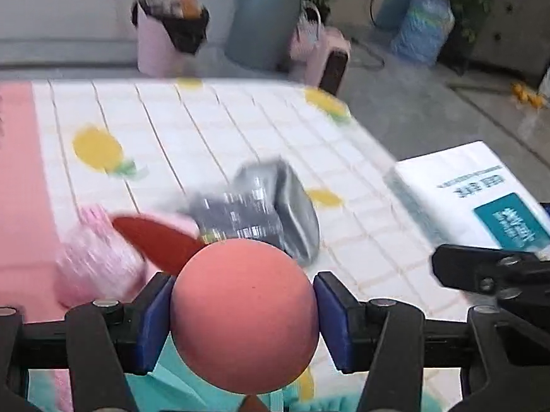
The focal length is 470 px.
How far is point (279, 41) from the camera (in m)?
1.719
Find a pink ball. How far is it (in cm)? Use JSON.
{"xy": [245, 306], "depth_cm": 12.1}
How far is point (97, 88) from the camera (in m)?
0.497
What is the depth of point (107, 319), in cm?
10.0
